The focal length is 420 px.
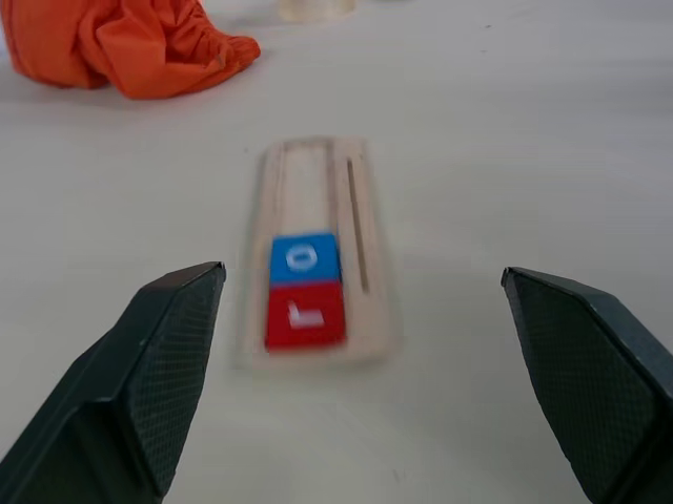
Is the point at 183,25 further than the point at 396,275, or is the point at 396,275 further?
the point at 183,25

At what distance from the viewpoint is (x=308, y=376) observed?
0.492 feet

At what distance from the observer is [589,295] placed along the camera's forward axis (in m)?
0.074

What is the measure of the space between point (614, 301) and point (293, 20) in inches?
21.17

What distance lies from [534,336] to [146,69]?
0.405 meters

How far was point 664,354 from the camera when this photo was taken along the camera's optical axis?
63mm

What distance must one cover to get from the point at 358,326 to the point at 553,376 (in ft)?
0.301

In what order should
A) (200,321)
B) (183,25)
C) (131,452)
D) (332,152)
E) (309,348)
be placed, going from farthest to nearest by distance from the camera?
(183,25)
(332,152)
(309,348)
(200,321)
(131,452)

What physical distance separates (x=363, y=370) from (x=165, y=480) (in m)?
0.089

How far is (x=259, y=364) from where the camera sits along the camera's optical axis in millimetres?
157

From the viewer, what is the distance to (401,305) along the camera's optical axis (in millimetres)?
169

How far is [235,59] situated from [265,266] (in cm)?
28.4

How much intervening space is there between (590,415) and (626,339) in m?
0.015

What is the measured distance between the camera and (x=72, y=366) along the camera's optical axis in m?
0.061

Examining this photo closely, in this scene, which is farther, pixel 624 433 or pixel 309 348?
pixel 309 348

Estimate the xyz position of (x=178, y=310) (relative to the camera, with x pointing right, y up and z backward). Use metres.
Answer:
(-0.028, -0.010, -0.073)

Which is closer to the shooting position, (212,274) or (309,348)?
(212,274)

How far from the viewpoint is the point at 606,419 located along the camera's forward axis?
6.5 centimetres

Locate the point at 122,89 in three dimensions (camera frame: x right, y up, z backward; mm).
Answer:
(-204, 159, -392)

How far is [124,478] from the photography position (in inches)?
2.42

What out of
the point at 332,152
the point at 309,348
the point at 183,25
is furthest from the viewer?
the point at 183,25

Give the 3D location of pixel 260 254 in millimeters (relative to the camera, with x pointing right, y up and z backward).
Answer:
(-37, 0, -204)

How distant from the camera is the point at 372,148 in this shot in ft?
0.862
